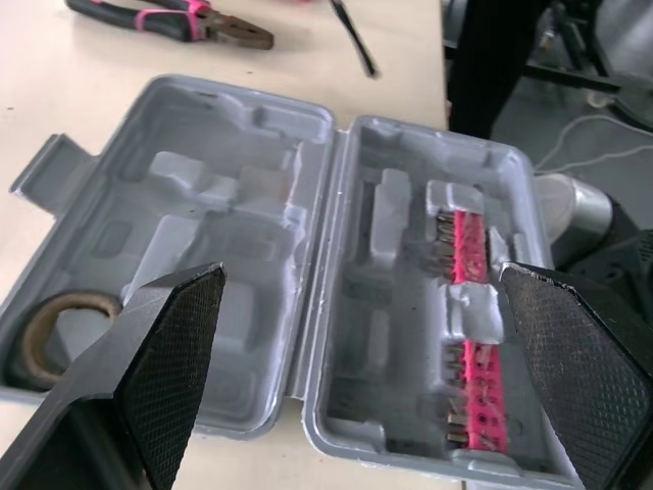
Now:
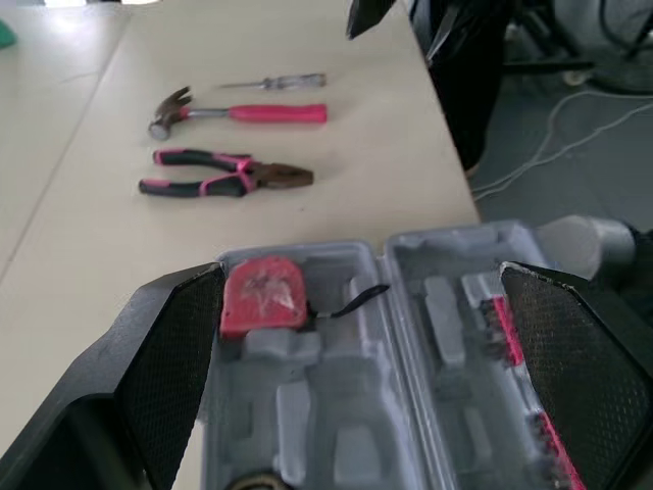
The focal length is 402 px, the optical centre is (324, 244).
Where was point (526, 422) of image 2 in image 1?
[442, 346]
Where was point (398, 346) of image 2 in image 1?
[323, 221]
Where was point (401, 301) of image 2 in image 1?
[346, 177]
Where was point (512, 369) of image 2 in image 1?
[447, 287]
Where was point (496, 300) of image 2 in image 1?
[457, 214]
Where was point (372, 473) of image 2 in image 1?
[235, 339]
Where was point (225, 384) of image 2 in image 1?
[109, 197]
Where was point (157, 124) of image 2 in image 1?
out of view
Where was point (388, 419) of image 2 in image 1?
[280, 292]
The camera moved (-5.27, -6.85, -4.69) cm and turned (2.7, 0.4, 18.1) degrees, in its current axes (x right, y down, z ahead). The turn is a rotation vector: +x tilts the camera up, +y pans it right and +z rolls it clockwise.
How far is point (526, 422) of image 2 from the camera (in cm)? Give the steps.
Match in image 1: (442, 346)
Lens distortion: small
Without the rotation = (442, 346) rotated by (-2.7, -0.4, -18.1) degrees = (469, 324)
Shift in y = 324 - 422 = -98 px
Pixels from centre = 324 - 244 = 80 px
Depth = (focal length × move down - pixels from centre × move ahead) / shift = (402 × (-6.85) - 80 × (-4.69)) / (-98) = (-2753.7 - (-375.2)) / (-98) = -2378.5 / (-98) = 24.3 cm
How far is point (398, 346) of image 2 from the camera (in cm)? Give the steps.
Match in image 1: (323, 221)
Lens distortion: small
Without the rotation = (323, 221) rotated by (-2.7, -0.4, -18.1) degrees = (316, 242)
Shift in y = 242 - 346 = -104 px
Pixels from centre = 242 - 244 = -2 px
Depth = (focal length × move down - pixels from centre × move ahead) / shift = (402 × (-6.85) - (-2) × (-4.69)) / (-104) = (-2753.7 - 9.38) / (-104) = -2763.08 / (-104) = 26.6 cm
